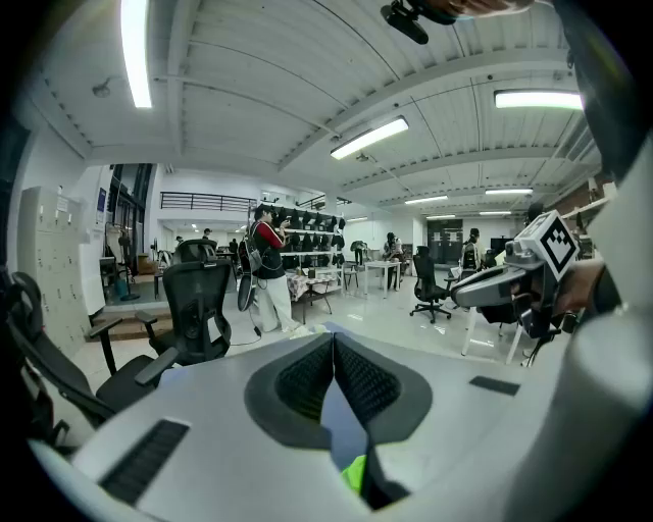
<question>For this image, determine the depth of the spot at column 272, row 210. No need to be exact.</question>
<answer>242 cm</answer>
<question>Say how far the spot at column 433, row 212 is from the spot at column 299, row 260. No need to be exact.</question>
<answer>495 cm</answer>
<question>how far away is the spot at column 297, row 202 from the camera in this shot
No need to be exact.</question>
<answer>470 cm</answer>
<question>Is the spot at column 433, row 212 less than 800 cm from the camera? Write 1 for yes and 0 for no.</question>
<answer>1</answer>
<question>distance from camera to the spot at column 299, row 260? No need to be exact.</question>
<answer>282 cm</answer>
<question>Camera distance of the spot at column 379, row 119? No need to be exact.</question>
<answer>157 cm</answer>
<question>Camera distance of the spot at column 352, row 165? No need to be exact.</question>
<answer>300 cm</answer>
